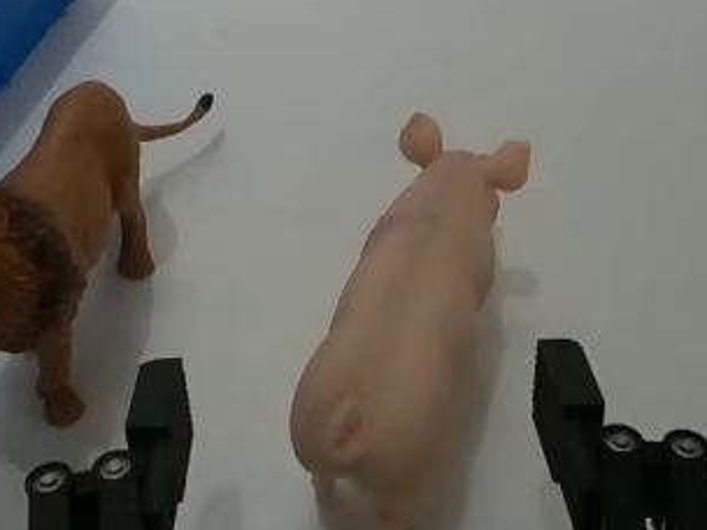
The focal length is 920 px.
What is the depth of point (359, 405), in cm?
16.5
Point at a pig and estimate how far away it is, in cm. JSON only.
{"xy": [373, 421], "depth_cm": 16.4}
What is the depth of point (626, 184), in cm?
25.9
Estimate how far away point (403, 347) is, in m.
0.174
